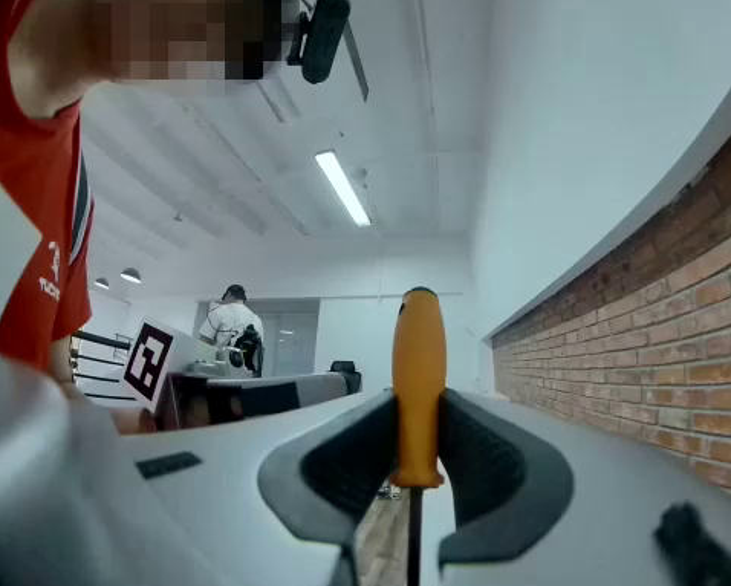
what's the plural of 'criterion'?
criteria
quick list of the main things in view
screwdriver, gripper jaws, two people, square black-and-white marker, brick wall, ceiling light
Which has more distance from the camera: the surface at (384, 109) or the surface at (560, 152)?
The surface at (384, 109)
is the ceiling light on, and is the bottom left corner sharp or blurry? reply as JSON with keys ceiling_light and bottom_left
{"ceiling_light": "on", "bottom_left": "blurry"}
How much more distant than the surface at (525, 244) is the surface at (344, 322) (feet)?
8.3 feet
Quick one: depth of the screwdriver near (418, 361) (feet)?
0.3 feet
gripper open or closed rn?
closed on something
